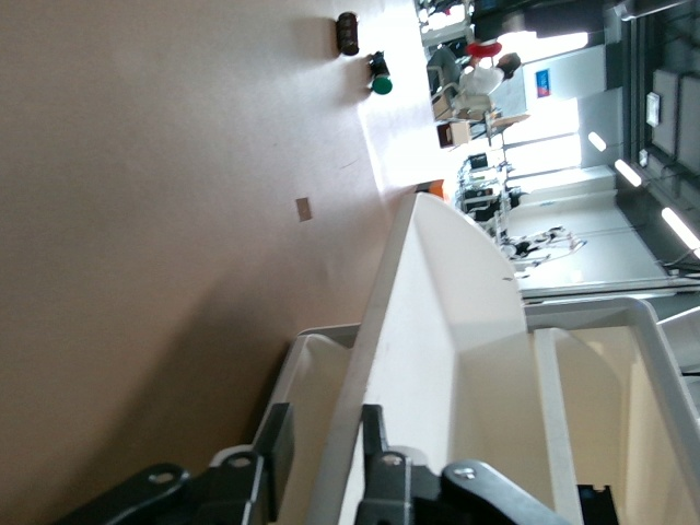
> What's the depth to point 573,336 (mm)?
Around 334 mm.
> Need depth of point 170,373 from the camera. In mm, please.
Around 259 mm.
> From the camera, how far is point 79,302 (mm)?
Around 212 mm.
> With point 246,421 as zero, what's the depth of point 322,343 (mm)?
Around 64 mm.
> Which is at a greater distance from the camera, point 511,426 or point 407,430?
Point 511,426.
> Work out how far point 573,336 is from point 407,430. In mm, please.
Around 177 mm.
